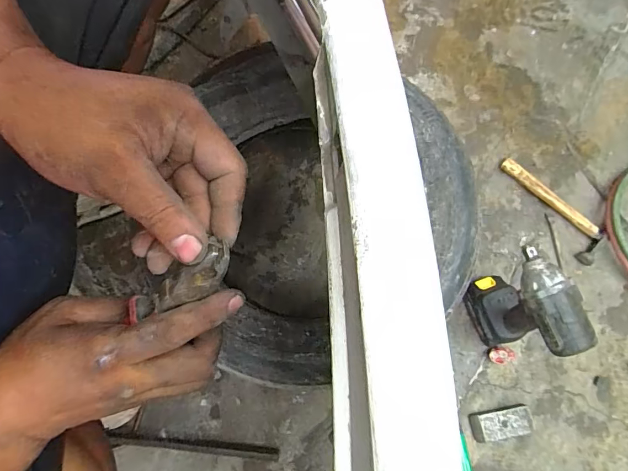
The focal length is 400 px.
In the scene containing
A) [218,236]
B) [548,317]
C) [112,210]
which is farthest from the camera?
[112,210]

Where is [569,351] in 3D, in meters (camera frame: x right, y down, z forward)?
(0.326, 0.148, 0.516)

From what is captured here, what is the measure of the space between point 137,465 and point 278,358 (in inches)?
13.51

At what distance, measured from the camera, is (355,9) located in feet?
0.706

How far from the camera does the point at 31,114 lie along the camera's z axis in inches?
7.90

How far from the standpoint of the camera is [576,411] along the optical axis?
0.695 metres

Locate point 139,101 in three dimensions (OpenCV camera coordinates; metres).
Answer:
(-0.090, -0.069, 0.208)

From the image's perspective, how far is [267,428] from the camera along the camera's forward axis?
679mm

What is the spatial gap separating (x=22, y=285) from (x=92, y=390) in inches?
4.81

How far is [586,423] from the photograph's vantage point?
68.8 cm

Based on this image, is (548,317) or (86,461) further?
(548,317)

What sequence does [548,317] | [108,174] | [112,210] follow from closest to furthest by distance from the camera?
[108,174], [548,317], [112,210]

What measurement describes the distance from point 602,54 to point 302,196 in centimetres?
71.1

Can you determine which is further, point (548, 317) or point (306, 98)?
point (306, 98)

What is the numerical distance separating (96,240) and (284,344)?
0.438m

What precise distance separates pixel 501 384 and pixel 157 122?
2.361 feet

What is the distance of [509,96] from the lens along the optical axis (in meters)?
0.842

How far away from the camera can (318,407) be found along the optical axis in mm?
700

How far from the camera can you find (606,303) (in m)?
0.742

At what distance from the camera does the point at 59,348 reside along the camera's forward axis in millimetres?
252

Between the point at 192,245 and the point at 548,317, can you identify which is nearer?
the point at 192,245

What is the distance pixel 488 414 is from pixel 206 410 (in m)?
0.482

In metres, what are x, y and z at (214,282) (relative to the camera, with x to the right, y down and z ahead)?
(-0.063, 0.030, 0.256)
